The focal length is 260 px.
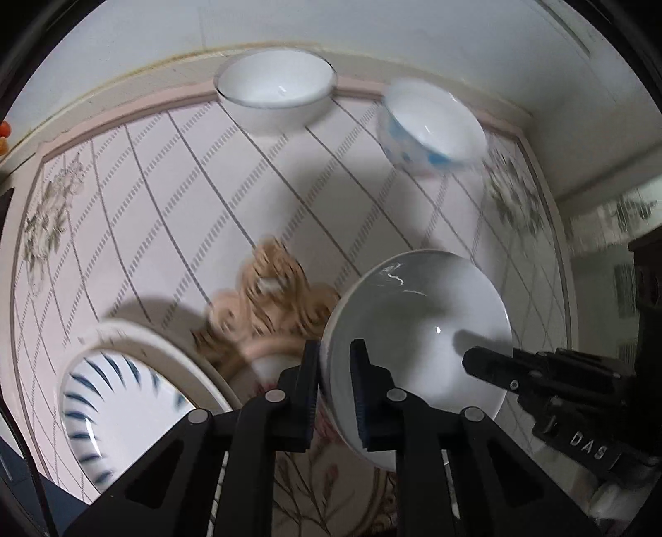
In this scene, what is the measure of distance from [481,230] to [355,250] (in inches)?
6.41

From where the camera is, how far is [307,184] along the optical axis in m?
0.23

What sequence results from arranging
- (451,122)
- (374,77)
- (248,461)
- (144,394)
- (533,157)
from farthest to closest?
(533,157), (374,77), (451,122), (144,394), (248,461)

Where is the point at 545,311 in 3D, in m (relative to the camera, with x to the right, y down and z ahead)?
(0.304, 0.045, 0.264)

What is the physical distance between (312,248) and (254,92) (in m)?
0.20

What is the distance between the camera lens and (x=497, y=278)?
0.25 m

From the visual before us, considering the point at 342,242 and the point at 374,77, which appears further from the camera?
the point at 374,77

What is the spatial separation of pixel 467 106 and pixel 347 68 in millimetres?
210

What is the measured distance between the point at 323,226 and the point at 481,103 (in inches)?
14.33

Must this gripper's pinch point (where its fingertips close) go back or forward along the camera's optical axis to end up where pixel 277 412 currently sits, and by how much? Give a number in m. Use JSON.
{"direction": "back", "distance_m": 0.061}

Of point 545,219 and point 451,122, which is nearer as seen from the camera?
point 451,122

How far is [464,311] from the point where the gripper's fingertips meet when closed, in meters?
0.08

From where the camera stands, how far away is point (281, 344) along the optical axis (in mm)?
196

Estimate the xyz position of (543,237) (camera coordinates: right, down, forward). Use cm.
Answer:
(32.9, -6.5, 28.9)

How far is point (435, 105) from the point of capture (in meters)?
0.21

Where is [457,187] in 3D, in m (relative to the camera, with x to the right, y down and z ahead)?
(0.150, -0.110, 0.263)

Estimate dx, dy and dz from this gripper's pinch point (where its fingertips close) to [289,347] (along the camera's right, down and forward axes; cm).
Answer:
(-3.4, 2.0, 6.7)

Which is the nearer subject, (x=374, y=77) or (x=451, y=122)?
(x=451, y=122)

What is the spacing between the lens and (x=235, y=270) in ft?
0.65

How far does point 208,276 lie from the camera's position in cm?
19.4

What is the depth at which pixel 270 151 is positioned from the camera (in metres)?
0.23

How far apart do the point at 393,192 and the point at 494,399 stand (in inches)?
8.16

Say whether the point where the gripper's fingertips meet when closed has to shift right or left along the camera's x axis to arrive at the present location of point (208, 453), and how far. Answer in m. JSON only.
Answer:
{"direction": "left", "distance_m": 0.035}

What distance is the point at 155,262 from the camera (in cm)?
18.5

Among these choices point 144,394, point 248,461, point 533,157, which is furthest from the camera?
point 533,157

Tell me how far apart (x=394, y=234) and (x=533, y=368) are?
0.17m

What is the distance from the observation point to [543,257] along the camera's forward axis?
0.28 metres
